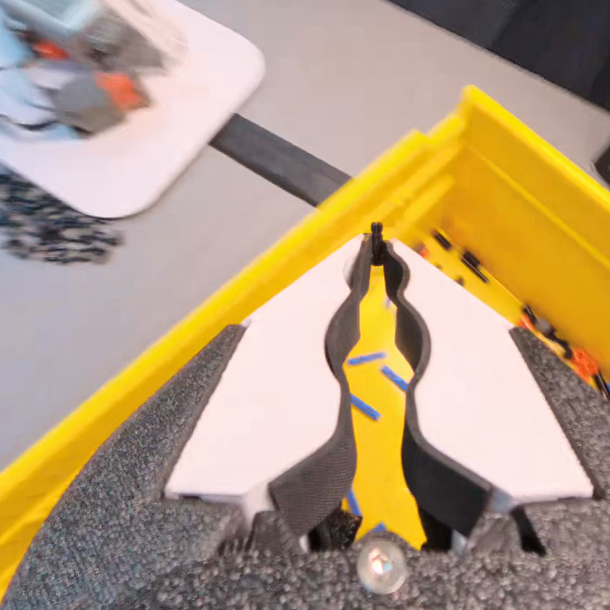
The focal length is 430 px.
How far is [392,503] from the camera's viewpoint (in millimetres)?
226

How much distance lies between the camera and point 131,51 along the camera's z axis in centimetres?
30.3

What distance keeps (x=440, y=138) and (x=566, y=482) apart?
16.0 cm

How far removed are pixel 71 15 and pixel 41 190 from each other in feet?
0.353

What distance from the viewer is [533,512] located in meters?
0.058

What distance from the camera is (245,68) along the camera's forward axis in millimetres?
315

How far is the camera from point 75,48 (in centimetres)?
29.1

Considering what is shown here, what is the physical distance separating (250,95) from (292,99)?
3.0 cm

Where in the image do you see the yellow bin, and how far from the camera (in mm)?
[609, 277], 179 mm

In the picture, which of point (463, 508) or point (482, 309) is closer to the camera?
point (463, 508)

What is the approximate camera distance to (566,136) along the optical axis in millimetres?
276

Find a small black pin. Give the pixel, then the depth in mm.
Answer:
(375, 239), 135 mm

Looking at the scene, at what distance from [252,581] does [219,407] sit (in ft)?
0.107

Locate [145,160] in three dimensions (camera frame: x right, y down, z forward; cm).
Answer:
(-9.9, -9.4, 30.3)

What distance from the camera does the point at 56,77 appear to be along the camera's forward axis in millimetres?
318

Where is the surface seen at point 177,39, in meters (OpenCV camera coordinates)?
(-0.080, -0.177, 0.302)

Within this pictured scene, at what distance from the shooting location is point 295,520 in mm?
72

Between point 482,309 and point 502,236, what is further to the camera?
point 502,236

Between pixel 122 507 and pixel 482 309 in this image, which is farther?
pixel 482 309
